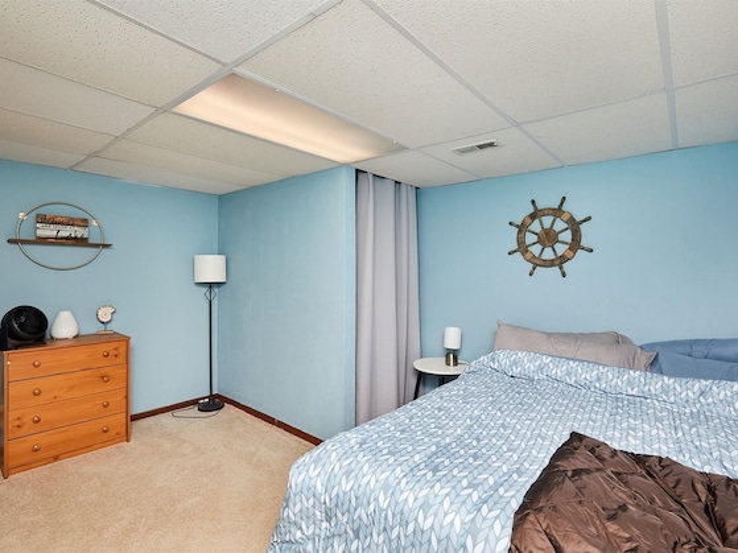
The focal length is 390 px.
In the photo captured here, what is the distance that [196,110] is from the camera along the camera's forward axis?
2.08m

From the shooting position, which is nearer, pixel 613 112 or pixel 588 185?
pixel 613 112

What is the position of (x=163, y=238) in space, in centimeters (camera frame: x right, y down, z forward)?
(-200, -37, 376)

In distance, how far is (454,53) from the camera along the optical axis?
147cm

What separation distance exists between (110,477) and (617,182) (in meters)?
4.03

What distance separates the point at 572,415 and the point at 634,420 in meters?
0.27

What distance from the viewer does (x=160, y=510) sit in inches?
88.4

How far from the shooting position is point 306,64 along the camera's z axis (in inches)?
61.0

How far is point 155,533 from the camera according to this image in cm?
204

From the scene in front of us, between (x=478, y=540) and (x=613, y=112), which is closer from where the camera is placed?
(x=478, y=540)

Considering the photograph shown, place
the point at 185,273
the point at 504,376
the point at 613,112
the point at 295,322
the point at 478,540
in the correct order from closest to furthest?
the point at 478,540 → the point at 613,112 → the point at 504,376 → the point at 295,322 → the point at 185,273

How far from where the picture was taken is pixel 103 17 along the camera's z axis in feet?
4.21

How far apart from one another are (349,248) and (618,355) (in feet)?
6.44

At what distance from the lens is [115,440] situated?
10.0ft

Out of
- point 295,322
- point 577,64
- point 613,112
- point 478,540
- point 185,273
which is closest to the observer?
point 478,540

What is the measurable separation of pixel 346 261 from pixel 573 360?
1.70 meters

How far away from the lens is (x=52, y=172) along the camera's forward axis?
310 cm

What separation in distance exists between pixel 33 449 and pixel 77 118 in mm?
2255

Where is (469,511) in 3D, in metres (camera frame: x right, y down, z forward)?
(0.30, 0.70, 1.15)

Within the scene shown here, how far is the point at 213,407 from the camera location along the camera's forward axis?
153 inches

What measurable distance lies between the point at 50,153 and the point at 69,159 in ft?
0.43

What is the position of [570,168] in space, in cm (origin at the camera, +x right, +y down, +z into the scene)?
(153, -82, 292)

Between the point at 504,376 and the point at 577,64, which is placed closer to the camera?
the point at 577,64
